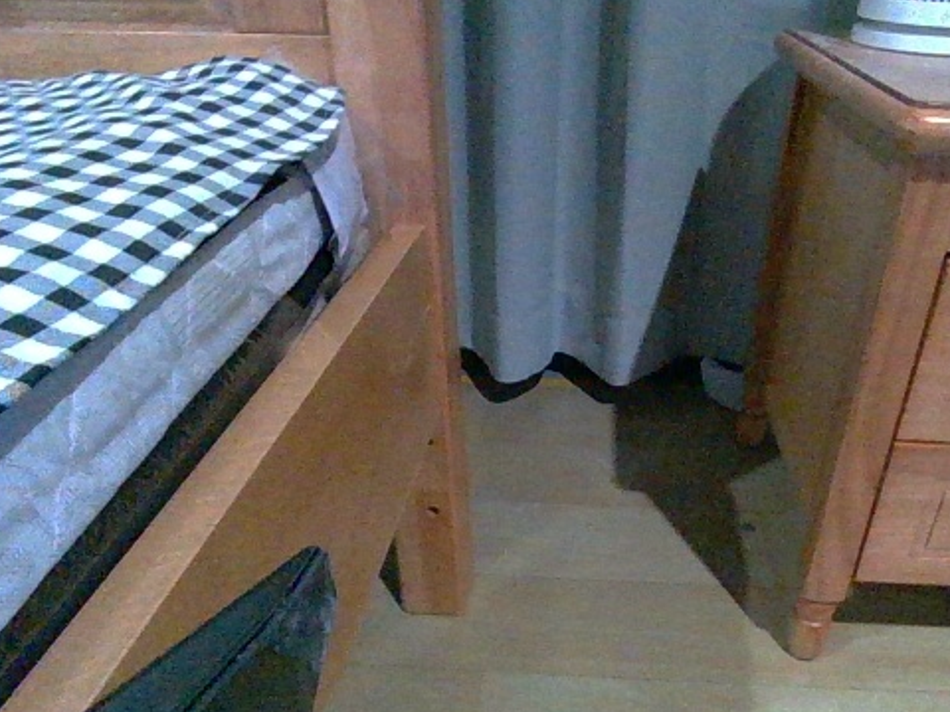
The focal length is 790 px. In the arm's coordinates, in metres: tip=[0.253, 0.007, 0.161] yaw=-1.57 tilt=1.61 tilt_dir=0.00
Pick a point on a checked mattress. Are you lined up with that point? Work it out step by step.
Checked mattress: pixel (103, 208)
Spot straight below the gripper: below the picture
Error right in the picture ≈ -0.186 m
Error up in the picture ≈ 0.220 m
Picture right, in the arm's axes = (cos(yaw), sin(yaw)) = (cos(-1.57), sin(-1.57)) = (0.001, -1.000)
Picture up, in the arm's axes = (-sin(yaw), cos(yaw)) = (1.000, 0.001)
Move = error right × picture right + error up × picture up = -0.186 × (0.001, -1.000) + 0.220 × (1.000, 0.001) = (0.220, 0.186) m
New position = tip + move = (0.253, 0.007) + (0.220, 0.186) = (0.473, 0.193) m
Length of the move = √(0.220² + 0.186²) = 0.288 m
Lined up (within 0.02 m)? 0.288 ≥ 0.02, so no
